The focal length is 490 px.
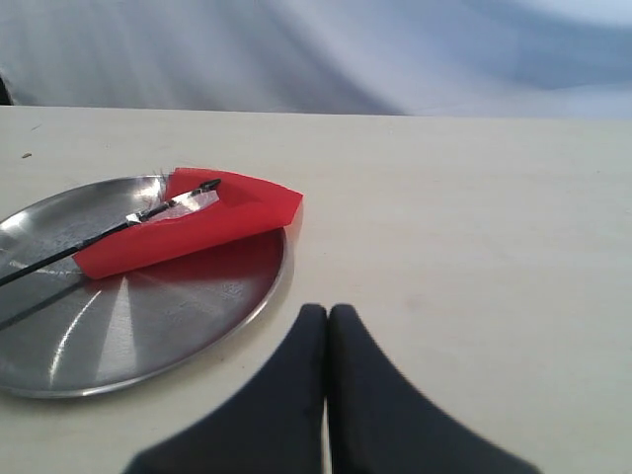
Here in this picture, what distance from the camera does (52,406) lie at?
0.304 metres

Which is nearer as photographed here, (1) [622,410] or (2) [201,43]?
(1) [622,410]

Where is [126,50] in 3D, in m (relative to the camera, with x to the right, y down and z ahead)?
(-0.393, -0.349, 1.026)

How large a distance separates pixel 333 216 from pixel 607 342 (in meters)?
0.243

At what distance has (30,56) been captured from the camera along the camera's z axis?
1.053 metres

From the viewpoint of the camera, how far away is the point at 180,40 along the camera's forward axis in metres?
1.011

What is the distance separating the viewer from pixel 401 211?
47.9 centimetres

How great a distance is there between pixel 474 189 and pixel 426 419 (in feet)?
1.542

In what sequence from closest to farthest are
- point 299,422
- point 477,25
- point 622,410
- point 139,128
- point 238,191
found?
point 299,422
point 622,410
point 238,191
point 139,128
point 477,25

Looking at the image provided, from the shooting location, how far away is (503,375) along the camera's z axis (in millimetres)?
319

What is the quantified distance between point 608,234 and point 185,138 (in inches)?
18.85

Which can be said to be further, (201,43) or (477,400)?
(201,43)

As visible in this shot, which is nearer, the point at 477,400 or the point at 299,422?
the point at 299,422

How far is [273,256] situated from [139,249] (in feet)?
0.354

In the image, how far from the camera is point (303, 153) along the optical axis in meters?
0.584

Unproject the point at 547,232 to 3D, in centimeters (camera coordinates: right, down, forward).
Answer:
(21.2, 1.4, 44.7)

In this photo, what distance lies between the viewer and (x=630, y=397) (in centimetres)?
30.5

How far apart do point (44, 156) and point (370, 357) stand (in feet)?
1.968

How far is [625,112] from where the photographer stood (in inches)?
39.32

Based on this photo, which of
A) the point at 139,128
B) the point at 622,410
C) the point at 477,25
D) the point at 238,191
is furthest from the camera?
the point at 477,25

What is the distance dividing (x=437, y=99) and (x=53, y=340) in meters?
0.914

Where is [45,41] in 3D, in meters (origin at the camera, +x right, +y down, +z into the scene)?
(-0.563, -0.368, 1.029)

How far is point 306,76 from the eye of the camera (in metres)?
1.047
